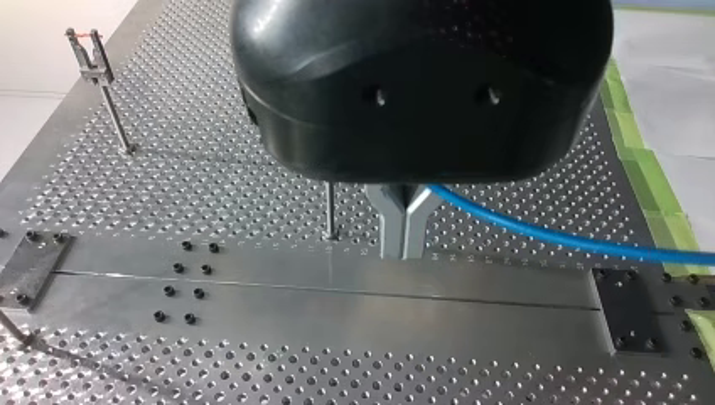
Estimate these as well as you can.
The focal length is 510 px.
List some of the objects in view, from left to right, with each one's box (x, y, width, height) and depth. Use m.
gray metal bracket: [0, 231, 73, 79], 0.536 m
metal post: [324, 182, 13, 58], 0.587 m

